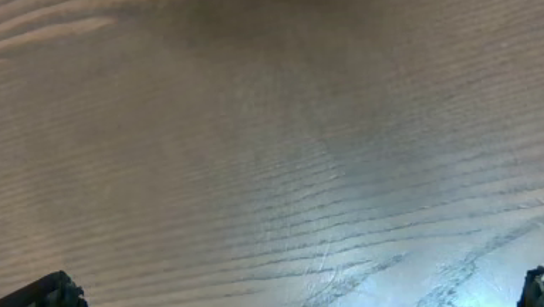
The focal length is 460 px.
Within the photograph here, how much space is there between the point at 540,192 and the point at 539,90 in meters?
0.057

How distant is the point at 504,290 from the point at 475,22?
154 mm

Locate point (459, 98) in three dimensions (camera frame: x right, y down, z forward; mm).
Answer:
(105, -30, 250)

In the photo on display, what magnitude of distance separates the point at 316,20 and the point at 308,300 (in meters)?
0.164

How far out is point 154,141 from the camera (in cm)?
28.0

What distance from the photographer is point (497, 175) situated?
0.251 m

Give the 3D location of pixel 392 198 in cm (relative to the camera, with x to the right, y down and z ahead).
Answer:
(7.0, 2.6, 26.2)

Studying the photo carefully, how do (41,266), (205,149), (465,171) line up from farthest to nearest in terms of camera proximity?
(41,266) > (205,149) > (465,171)

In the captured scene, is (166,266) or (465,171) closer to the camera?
(465,171)

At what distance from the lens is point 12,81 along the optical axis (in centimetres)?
29.0

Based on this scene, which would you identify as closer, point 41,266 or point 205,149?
point 205,149

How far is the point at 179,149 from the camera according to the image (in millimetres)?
279

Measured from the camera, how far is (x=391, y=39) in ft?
0.826

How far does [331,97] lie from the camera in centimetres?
26.1

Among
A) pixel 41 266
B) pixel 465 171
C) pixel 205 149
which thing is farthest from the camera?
pixel 41 266

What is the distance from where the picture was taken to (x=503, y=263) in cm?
25.7

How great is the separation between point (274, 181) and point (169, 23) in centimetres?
11.0

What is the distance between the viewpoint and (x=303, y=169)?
0.268 meters

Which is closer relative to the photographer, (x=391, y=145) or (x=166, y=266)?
(x=391, y=145)

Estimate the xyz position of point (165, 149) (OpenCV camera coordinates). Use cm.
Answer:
(-6.3, -0.2, 28.0)

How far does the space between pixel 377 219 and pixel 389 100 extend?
69 millimetres

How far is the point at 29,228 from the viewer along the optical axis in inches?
11.80

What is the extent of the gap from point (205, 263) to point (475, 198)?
0.164m
